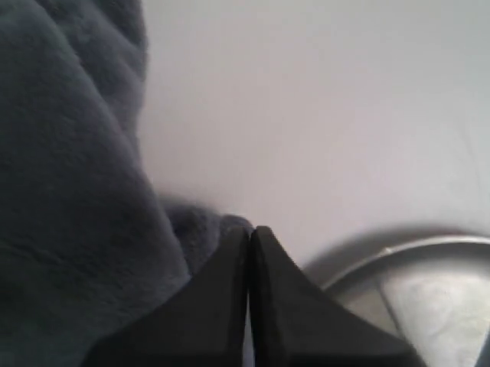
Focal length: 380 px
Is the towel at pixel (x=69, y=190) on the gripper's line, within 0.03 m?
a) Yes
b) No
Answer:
b
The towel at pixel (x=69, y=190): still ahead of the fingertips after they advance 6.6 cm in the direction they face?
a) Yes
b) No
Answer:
b
